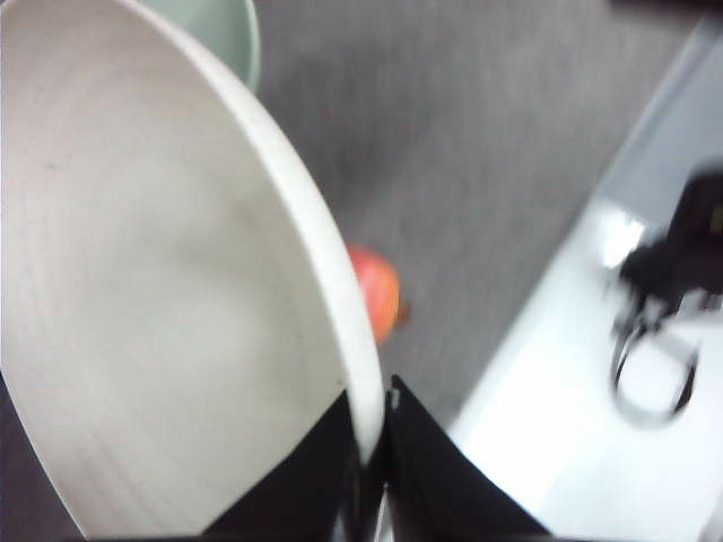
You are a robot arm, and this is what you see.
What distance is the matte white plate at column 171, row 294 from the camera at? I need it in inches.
6.7
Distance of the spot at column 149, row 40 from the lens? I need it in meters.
0.131
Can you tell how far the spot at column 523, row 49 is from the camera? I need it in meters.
0.549
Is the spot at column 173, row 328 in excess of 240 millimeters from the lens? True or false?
False
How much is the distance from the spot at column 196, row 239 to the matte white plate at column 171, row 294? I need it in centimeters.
2.5
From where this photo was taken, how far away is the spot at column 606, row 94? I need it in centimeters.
54.7
